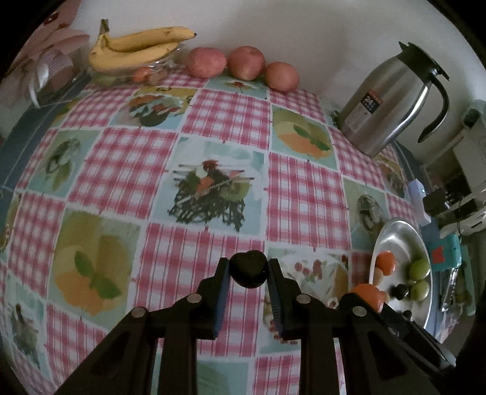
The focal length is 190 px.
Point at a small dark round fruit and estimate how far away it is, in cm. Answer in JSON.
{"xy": [248, 268], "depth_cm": 11.3}
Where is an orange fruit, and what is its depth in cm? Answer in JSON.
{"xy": [385, 262], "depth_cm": 19.5}
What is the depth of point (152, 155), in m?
0.199
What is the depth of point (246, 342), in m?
0.150
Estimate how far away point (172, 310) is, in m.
0.069
